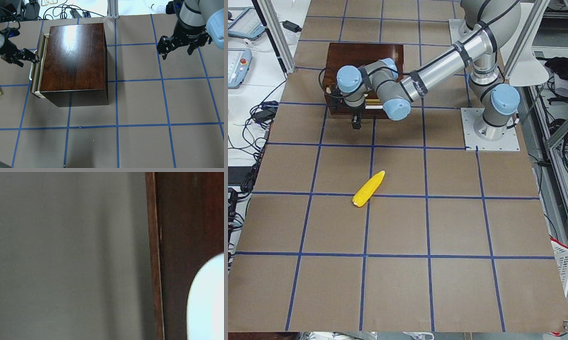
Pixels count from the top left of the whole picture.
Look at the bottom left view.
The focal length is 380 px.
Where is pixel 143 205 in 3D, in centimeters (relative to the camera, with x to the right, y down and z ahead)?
(2.3, -3.7, 29.0)

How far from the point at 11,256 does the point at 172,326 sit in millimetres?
123

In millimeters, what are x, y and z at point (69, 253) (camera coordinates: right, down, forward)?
(-30, -2, 267)

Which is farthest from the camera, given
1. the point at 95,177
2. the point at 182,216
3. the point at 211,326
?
the point at 95,177

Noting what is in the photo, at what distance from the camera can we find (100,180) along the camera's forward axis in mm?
275

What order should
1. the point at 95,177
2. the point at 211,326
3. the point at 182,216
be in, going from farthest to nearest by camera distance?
the point at 95,177 > the point at 182,216 > the point at 211,326

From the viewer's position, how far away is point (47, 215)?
25.9 cm

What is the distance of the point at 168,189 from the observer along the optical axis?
26.3 centimetres

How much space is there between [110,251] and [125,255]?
0.041ft

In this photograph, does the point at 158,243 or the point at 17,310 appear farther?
the point at 158,243

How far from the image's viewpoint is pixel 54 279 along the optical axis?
0.263 meters

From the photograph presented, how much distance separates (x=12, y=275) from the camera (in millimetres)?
251

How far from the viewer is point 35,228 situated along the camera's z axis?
256mm

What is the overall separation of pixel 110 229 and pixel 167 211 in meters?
0.042

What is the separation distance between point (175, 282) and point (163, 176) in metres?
0.071

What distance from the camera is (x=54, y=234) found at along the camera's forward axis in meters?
0.262

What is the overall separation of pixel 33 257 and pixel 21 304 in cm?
3.3

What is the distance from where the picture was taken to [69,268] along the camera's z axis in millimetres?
267

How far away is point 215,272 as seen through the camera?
145 millimetres

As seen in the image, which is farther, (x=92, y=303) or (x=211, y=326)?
(x=92, y=303)

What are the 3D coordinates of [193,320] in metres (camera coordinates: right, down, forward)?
(0.030, 0.024, 0.144)

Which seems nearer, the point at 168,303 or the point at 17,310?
the point at 17,310

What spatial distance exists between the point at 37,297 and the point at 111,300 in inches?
2.18
